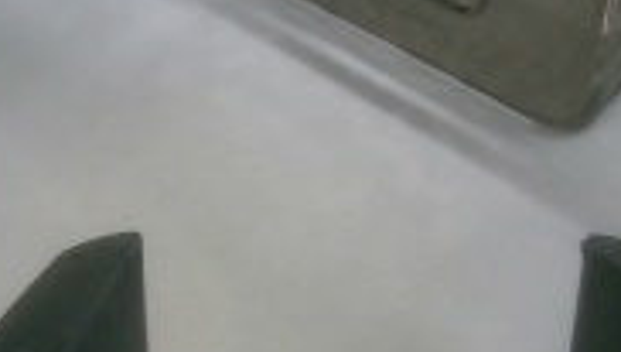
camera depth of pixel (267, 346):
20.1 cm
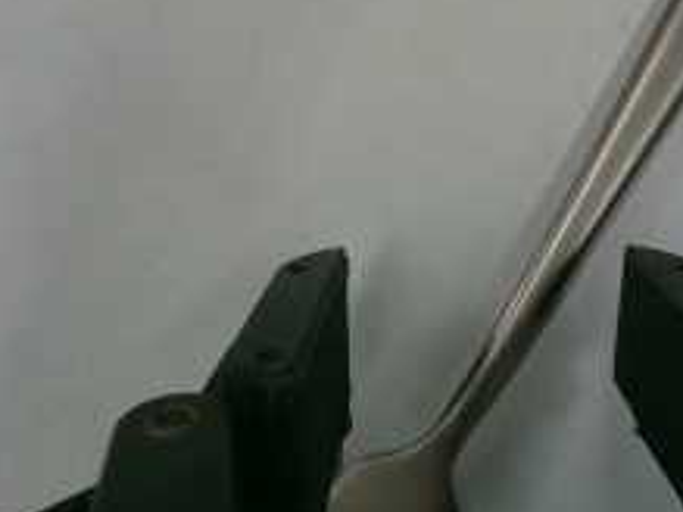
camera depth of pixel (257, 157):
12.3 cm
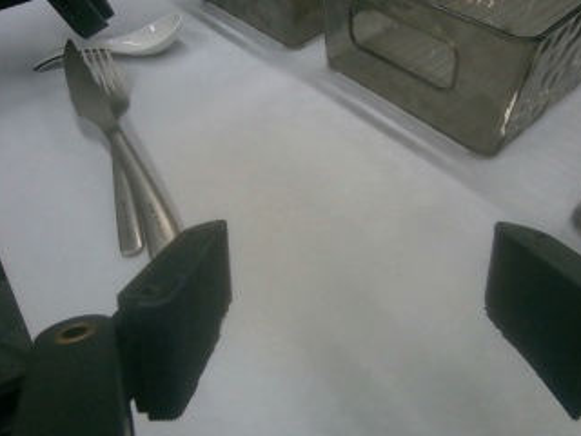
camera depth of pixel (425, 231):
20.6 cm
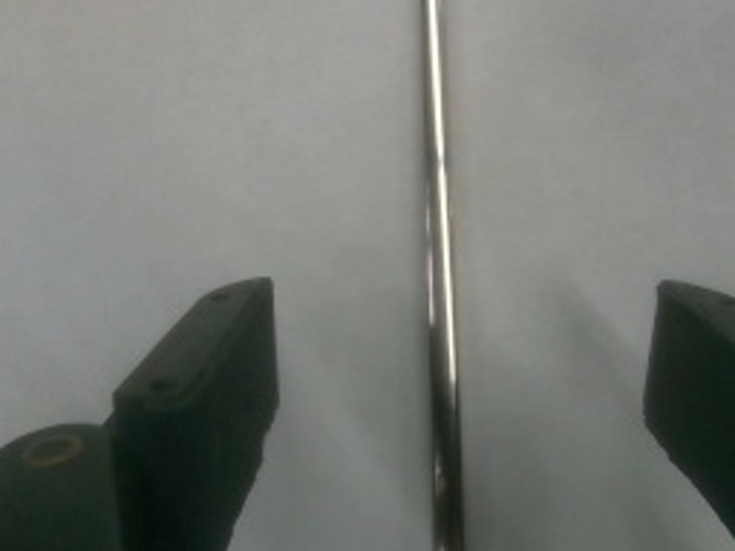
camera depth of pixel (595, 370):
12.0 cm
